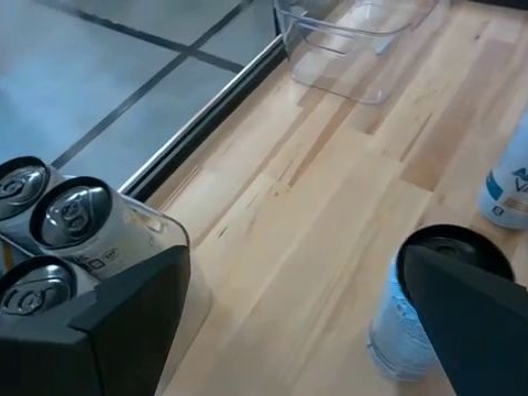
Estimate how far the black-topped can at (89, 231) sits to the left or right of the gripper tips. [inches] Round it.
Left 5 inches.
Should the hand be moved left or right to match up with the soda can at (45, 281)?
Left.
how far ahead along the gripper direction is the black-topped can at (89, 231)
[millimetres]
98 millimetres.
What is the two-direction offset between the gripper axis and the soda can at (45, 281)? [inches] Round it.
Left 5 inches; down 2 inches.
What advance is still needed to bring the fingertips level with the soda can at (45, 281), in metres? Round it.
0.07 metres.
